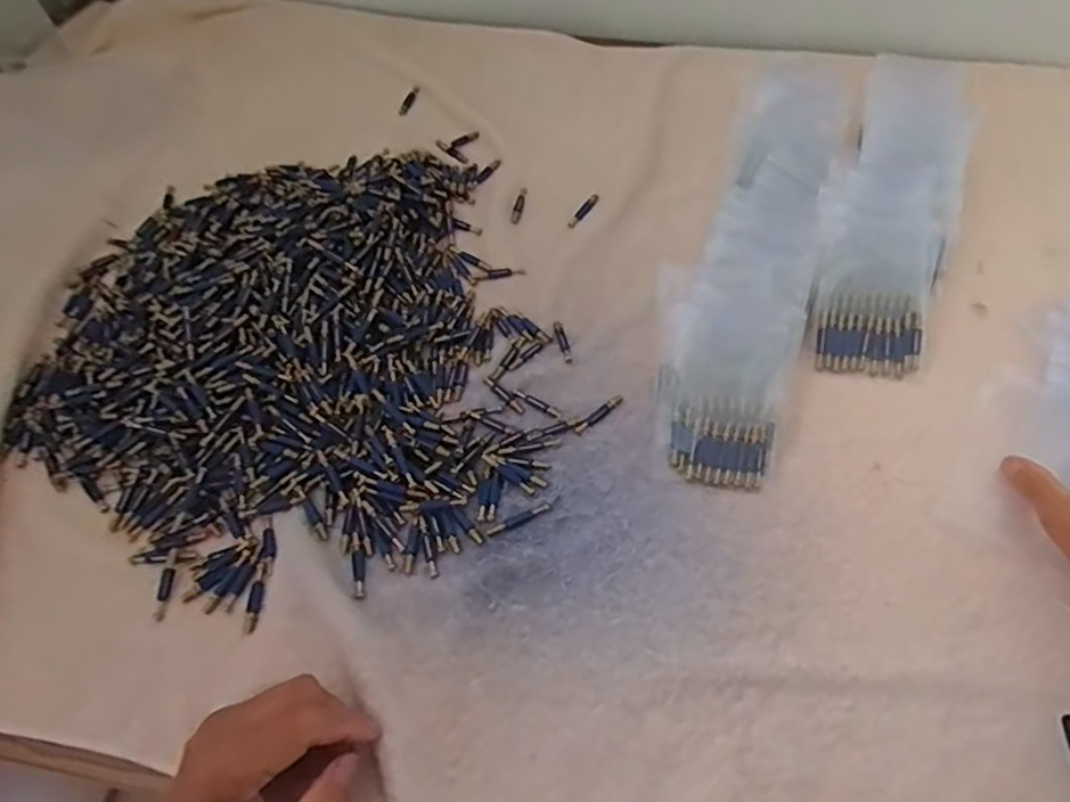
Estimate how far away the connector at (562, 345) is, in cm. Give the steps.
Edge pixels: (554, 321), (570, 364)
True size ~ 3.3 cm
Apparent size = sqrt((570 - 554)**2 + (364 - 321)**2) = 46 px
Focal length ~ 680 px
Distance = focal length * true size / apparent size = 680 * 3.3 / 46 = 48.8 cm
